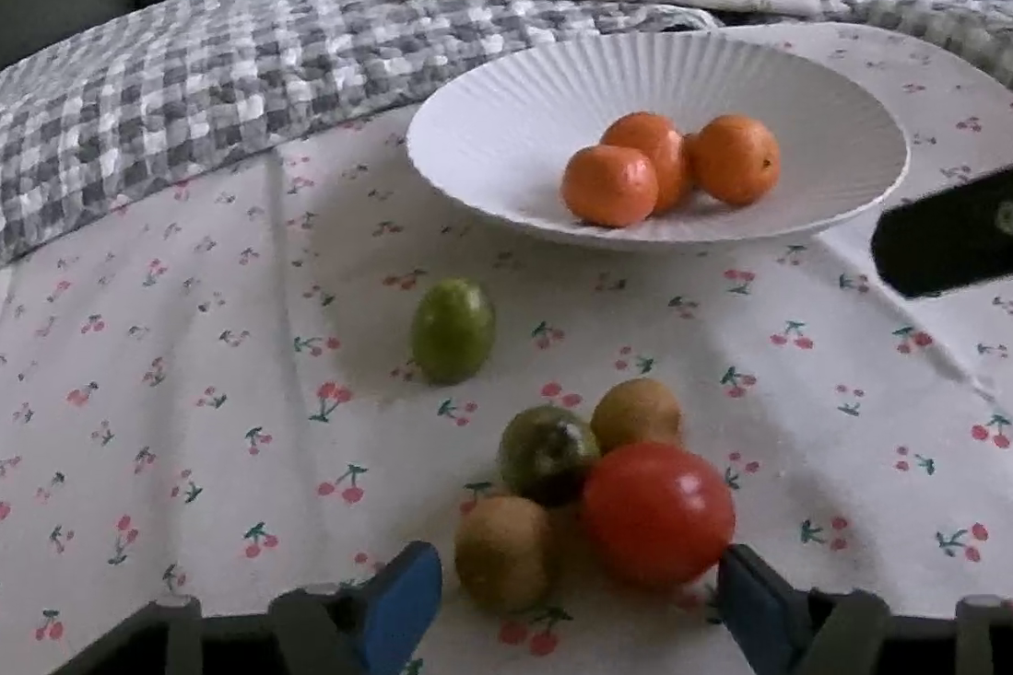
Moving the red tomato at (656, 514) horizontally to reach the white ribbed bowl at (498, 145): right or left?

left

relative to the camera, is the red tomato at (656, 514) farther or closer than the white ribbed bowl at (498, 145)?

closer

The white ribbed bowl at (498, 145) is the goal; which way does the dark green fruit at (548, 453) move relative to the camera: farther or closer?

farther

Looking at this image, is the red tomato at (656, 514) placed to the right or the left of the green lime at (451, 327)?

right

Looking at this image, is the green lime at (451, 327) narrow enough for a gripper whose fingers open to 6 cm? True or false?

true

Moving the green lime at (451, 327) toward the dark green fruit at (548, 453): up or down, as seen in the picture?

down

